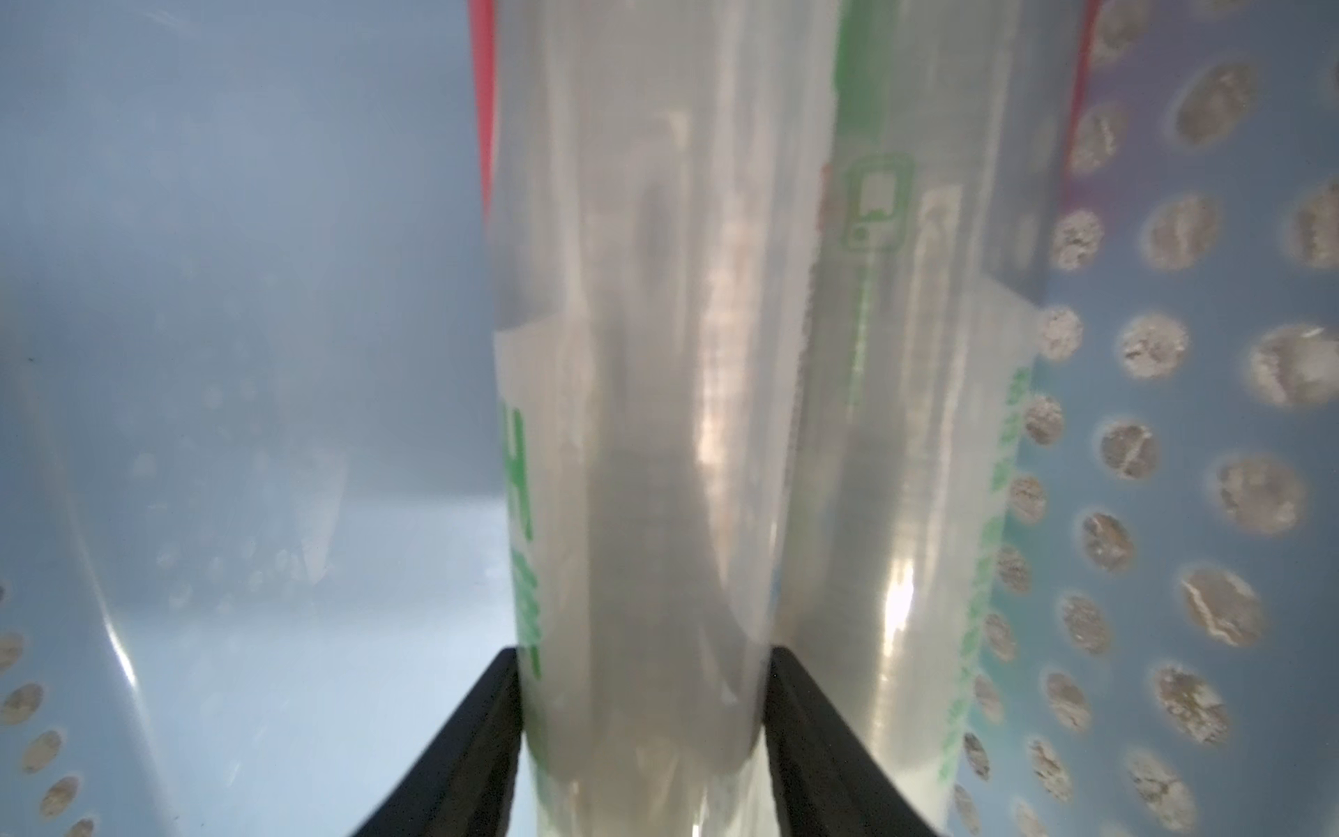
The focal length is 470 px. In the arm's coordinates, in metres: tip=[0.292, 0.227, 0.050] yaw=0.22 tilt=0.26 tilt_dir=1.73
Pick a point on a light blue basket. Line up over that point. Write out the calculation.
Light blue basket: at (217, 325)
Going straight down, the gripper lands at: (655, 679)
Offset right in the image ≈ -0.105 m
Offset up in the image ≈ 0.065 m
Image right, in the arm's axes = (cos(yaw), sin(yaw)) = (cos(0.22), sin(0.22)) = (0.976, 0.218)
Image up, in the arm's axes = (-sin(yaw), cos(yaw)) = (-0.218, 0.976)
Move = offset right × image right + offset up × image up = -0.105 × (0.976, 0.218) + 0.065 × (-0.218, 0.976) = (-0.117, 0.041) m
Target = tip + move = (0.292, 0.227) + (-0.117, 0.041) = (0.175, 0.268) m
Length of the move = √((-0.117)² + 0.041²) = 0.124 m
Lined up before moving (within 0.02 m)? 0.124 ≥ 0.02, so no
